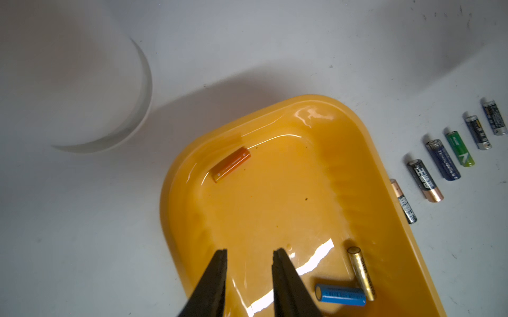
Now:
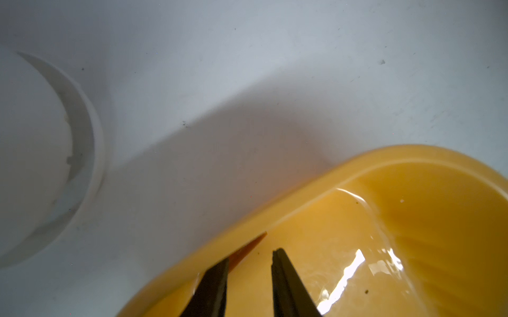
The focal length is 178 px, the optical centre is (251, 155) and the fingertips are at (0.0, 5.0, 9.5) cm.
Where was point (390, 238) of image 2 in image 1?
[322, 168]
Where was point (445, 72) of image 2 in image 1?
[367, 78]
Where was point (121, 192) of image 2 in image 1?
[161, 121]
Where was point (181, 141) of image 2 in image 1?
[202, 96]
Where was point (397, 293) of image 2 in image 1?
[324, 202]
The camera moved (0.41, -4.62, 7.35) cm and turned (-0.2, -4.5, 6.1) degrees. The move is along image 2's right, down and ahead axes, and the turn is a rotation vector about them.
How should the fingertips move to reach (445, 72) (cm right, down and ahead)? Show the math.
Match in image 1: (367, 78)
Lens distortion: small
Without the rotation = (367, 78) rotated by (0.2, 4.5, -6.1) degrees = (379, 60)
Shift in x = 379 - 445 = -66 px
Pixels from centre = 379 - 251 = 128 px
Depth = (focal length · move right - pixels from centre · move ahead) / shift = (178 · 0.41 - 128 · 7.35) / (-66) = (72.98 - 940.8) / (-66) = -867.82 / (-66) = 13.1 cm
Right of the camera ≈ 14.4 cm
Down from the camera ≈ -5.8 cm
Offset = (right, down, depth) - fingertips = (14.4, -5.8, 13.1) - (0.0, 5.0, 9.5) = (14.4, -10.8, 3.6) cm
If I closed now, would that point be between the fingertips? no
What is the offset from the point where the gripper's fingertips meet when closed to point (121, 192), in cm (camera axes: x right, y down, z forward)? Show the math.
Match in image 1: (161, 121)
Lens distortion: small, but non-square pixels can throw off triangulation
Depth ≈ 11.8 cm
Right of the camera ≈ -8.6 cm
Down from the camera ≈ 2.3 cm
Offset = (right, down, depth) - fingertips = (-8.6, 2.3, 11.8) - (0.0, 5.0, 9.5) = (-8.6, -2.7, 2.3) cm
If I closed now, would that point be between the fingertips? no
